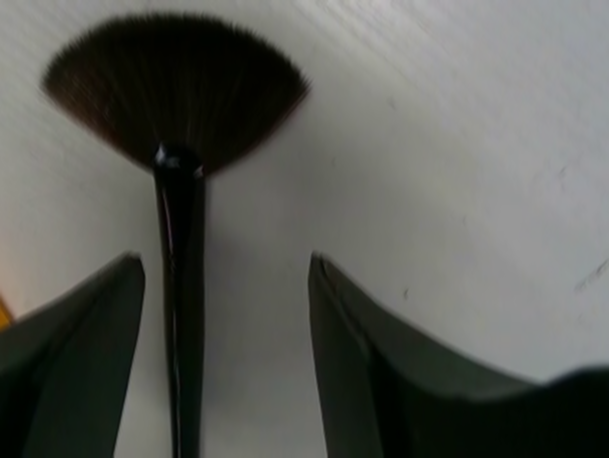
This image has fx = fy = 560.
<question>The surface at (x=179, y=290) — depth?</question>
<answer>7.4 inches</answer>
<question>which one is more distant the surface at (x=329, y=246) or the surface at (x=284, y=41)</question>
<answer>The surface at (x=329, y=246)</answer>
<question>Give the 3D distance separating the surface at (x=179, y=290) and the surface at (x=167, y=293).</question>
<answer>0.2 inches</answer>
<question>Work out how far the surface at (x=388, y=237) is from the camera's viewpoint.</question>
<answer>7.7 inches</answer>
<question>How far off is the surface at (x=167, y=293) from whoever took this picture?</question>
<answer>7.5 inches</answer>
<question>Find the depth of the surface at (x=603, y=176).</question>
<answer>7.6 inches</answer>
